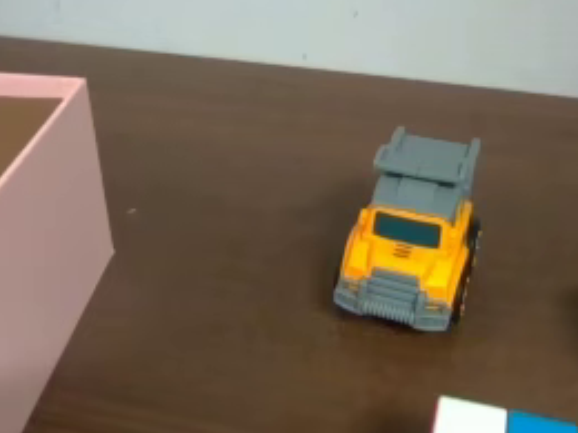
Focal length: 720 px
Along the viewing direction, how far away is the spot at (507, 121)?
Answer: The depth is 552 mm.
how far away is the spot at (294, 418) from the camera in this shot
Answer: It's 313 mm away.
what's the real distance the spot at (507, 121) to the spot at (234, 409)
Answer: I get 343 mm.
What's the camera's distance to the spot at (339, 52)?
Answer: I'd estimate 614 mm.
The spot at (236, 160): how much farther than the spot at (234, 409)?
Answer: 175 mm, approximately.
